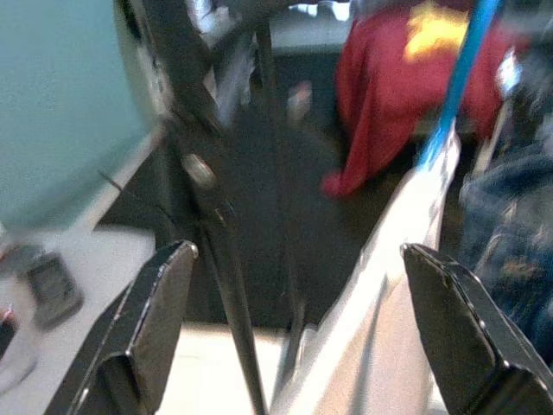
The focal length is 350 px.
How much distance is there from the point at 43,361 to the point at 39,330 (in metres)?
0.06

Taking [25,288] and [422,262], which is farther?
[25,288]

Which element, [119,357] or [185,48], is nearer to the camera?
[119,357]

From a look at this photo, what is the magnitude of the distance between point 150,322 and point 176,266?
0.02 metres

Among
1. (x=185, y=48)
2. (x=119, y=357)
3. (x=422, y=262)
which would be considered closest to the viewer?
(x=119, y=357)

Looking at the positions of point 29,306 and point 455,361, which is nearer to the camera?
point 455,361

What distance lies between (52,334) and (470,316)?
0.66 metres

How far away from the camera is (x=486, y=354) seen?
6.8 cm

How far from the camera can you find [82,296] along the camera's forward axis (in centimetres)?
59.6

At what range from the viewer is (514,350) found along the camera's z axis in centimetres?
6.6

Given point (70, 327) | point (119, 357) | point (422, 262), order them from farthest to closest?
point (70, 327)
point (422, 262)
point (119, 357)

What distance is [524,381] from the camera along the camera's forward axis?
63mm

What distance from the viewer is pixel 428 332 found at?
0.09m

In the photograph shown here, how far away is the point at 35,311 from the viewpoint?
0.57m

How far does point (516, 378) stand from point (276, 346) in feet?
2.61

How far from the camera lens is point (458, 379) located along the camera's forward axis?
7.6 cm

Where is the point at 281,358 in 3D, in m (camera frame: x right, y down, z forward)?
(0.004, 0.342, 0.779)

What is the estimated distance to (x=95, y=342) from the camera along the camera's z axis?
0.07 m

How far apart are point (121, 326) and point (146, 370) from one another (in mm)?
11

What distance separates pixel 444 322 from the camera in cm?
8.4

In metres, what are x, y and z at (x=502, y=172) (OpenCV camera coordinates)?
(0.182, -0.027, 0.283)

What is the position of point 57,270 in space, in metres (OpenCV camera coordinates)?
(-0.389, 0.114, 0.607)
